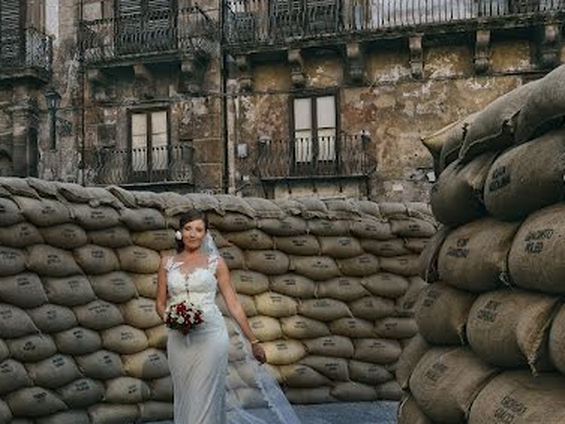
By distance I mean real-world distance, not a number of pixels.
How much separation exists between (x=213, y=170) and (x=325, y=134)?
6.27ft

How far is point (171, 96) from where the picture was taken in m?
13.5

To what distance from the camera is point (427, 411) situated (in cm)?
225

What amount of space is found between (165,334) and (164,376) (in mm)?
306

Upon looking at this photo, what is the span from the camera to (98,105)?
541 inches

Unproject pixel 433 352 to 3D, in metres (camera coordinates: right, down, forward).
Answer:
(0.45, 0.43, 2.52)

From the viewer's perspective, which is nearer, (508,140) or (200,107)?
(508,140)

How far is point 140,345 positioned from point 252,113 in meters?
8.30

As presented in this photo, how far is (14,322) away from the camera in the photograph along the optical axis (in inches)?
178

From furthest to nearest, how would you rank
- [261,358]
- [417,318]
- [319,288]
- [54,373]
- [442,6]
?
[442,6]
[319,288]
[54,373]
[261,358]
[417,318]

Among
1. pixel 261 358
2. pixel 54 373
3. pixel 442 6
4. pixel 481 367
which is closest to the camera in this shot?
pixel 481 367

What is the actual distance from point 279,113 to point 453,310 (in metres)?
11.0

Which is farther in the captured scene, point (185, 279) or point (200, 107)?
point (200, 107)

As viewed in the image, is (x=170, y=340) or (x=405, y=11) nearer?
(x=170, y=340)

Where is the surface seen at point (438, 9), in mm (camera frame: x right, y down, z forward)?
(2310, -3075, 12763)

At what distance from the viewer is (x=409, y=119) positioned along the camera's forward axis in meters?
12.9

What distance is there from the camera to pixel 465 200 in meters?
2.48

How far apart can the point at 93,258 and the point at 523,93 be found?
3.57 metres

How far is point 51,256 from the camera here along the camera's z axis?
4884mm

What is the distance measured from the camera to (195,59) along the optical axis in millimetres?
13088

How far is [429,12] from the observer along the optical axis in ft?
41.9

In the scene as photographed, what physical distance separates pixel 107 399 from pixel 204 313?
170 cm

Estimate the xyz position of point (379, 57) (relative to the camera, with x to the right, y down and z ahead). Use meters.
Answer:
(1.47, -2.41, 12.94)
